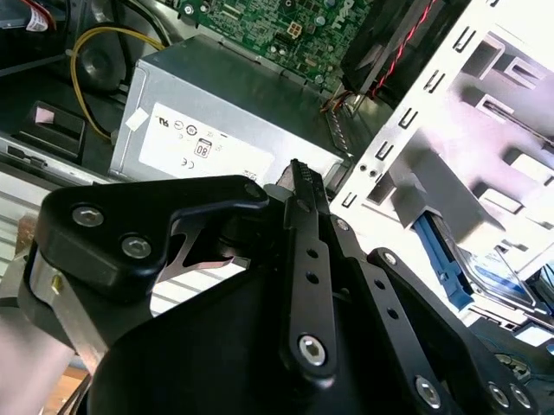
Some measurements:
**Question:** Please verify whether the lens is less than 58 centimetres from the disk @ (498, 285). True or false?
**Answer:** true

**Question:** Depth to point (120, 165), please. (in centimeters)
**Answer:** approximately 22.3 centimetres

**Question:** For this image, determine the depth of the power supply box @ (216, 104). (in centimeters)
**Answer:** approximately 20.0 centimetres

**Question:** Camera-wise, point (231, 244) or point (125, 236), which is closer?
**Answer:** point (125, 236)

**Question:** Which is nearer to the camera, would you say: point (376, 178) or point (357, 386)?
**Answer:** point (357, 386)

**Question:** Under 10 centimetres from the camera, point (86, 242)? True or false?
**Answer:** true

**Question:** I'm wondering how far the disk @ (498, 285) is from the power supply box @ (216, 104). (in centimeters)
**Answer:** approximately 28.5 centimetres

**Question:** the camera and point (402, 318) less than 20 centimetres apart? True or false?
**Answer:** true

